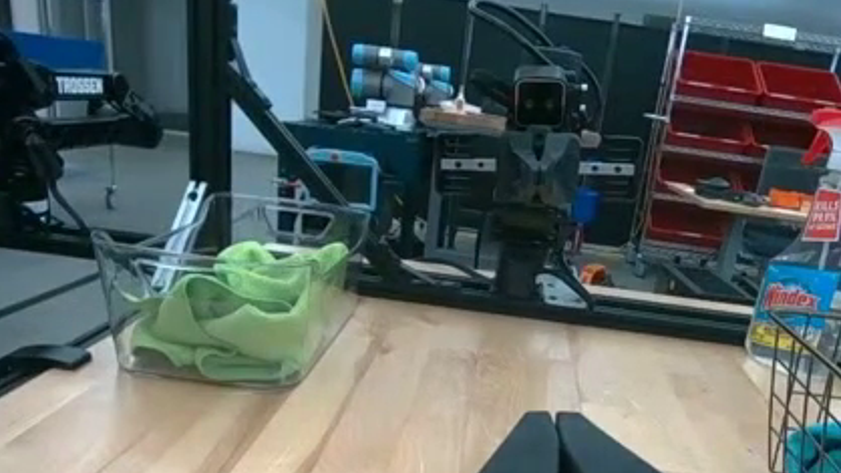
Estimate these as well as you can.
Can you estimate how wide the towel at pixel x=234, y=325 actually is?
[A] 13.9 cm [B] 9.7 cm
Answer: [A] 13.9 cm
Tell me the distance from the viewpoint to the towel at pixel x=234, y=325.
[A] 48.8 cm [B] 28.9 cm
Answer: [A] 48.8 cm
